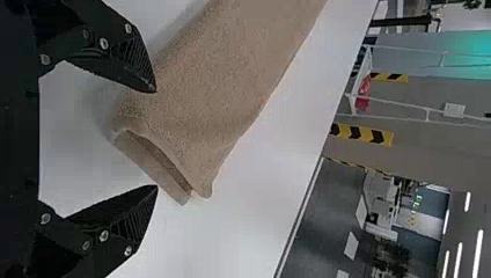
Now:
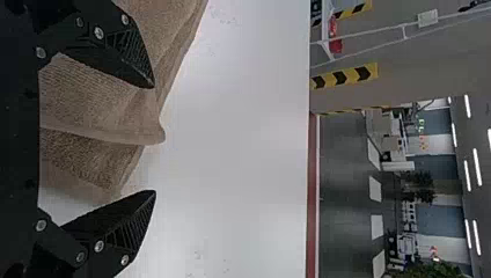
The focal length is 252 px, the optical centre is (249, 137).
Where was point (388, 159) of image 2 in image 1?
[374, 221]
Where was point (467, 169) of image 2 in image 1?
[447, 259]
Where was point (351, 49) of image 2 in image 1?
[375, 111]
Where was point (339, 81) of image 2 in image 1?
[353, 136]
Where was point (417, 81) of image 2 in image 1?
[425, 163]
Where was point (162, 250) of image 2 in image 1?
[166, 256]
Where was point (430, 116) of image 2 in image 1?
[429, 195]
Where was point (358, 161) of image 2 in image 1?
[344, 213]
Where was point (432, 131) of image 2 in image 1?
[426, 210]
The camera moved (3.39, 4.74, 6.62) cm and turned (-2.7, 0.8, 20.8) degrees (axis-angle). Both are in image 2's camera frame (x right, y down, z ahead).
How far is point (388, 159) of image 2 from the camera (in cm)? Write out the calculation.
Same point in image 1: (374, 221)
Lens distortion: small
Corrected for the turn = (374, 221) rotated by (2.7, -0.8, -20.8) degrees = (388, 160)
Disparity in y = 160 − 159 = 1 px, too small to triangulate
Depth ≈ 825.8 cm
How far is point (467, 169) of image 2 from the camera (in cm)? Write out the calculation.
Same point in image 1: (447, 259)
Lens distortion: small
Corrected for the turn = (447, 259) rotated by (2.7, -0.8, -20.8) degrees = (466, 169)
Disparity in x = 466 − 467 = -1 px, too small to triangulate
Depth ≈ 923.4 cm
